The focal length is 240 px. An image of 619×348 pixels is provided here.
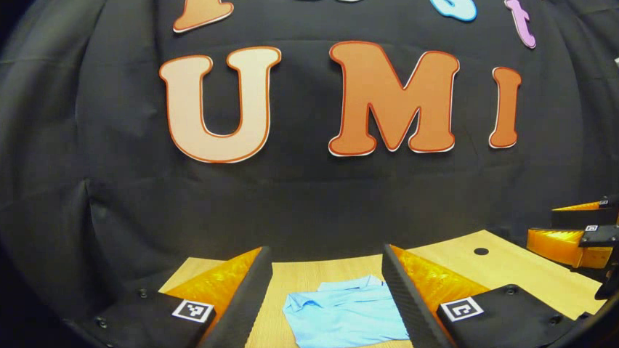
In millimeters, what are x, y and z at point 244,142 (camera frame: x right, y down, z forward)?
(-163, -86, 559)

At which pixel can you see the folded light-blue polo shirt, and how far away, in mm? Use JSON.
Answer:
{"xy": [345, 321], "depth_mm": 417}

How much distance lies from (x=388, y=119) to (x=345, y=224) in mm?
350

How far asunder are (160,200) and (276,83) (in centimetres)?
51.1

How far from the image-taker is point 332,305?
47.6 centimetres

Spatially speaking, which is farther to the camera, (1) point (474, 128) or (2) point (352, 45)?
(1) point (474, 128)

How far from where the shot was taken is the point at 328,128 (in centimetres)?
55.5

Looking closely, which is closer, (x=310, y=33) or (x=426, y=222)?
(x=310, y=33)

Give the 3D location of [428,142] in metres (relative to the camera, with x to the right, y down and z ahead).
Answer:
(0.318, -0.091, 0.561)

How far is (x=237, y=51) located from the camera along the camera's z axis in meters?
0.484

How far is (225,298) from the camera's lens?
0.089 m

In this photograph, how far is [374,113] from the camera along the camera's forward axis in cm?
53.6

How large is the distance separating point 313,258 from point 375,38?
73.5cm

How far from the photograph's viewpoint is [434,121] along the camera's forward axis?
0.540 metres

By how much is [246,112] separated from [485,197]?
0.813 m

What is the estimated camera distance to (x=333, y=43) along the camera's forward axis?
0.479 meters

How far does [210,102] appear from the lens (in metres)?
0.527
